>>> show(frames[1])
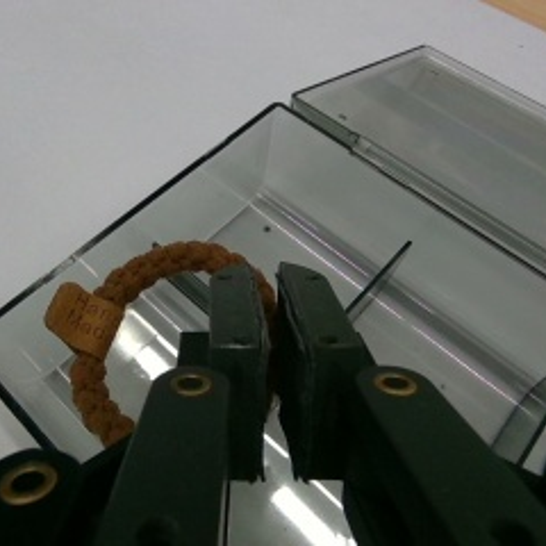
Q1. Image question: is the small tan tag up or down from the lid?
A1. down

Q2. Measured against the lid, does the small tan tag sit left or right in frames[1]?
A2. left

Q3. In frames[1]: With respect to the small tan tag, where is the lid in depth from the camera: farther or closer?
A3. farther

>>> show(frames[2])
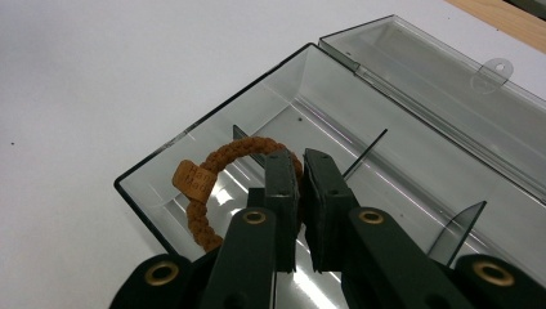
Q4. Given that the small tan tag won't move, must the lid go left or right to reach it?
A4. left

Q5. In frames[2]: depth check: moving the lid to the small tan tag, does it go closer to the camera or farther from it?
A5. closer

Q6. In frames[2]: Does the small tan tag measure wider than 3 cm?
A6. nope

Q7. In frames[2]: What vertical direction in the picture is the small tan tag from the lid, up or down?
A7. down

